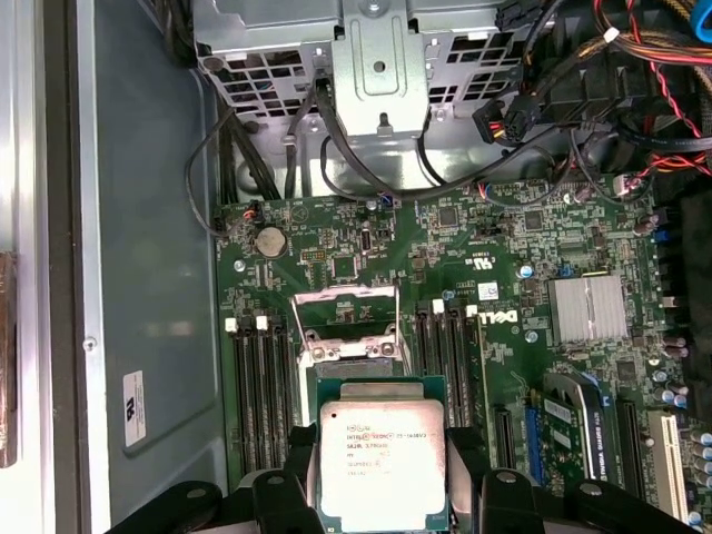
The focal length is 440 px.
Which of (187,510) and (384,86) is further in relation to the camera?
(384,86)

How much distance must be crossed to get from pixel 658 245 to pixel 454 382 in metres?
0.168

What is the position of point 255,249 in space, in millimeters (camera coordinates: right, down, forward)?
(-70, -16, 304)

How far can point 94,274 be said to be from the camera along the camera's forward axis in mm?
156

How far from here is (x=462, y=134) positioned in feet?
1.059

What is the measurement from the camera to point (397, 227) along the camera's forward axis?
30.5 centimetres

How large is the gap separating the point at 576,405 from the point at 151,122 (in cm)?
26.6

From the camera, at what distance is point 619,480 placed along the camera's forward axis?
28.6cm

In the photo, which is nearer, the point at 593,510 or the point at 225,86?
the point at 593,510

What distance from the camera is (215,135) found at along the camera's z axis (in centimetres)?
32.3

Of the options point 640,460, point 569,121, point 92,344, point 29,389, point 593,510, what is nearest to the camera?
point 593,510

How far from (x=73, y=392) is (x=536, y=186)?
0.951ft

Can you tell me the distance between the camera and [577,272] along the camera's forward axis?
0.980ft

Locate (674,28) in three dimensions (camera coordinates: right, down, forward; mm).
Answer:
(163, -125, 223)

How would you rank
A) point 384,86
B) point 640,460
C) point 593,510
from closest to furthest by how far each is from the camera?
point 593,510 → point 384,86 → point 640,460

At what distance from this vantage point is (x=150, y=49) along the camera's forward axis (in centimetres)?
22.7

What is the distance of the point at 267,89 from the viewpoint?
0.278m

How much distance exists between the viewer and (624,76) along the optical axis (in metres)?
0.230

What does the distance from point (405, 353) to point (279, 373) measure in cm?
8.6

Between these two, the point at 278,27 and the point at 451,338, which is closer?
the point at 278,27

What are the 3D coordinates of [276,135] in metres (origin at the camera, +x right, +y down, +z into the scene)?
(-0.060, -0.104, 0.331)

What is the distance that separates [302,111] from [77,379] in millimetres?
222
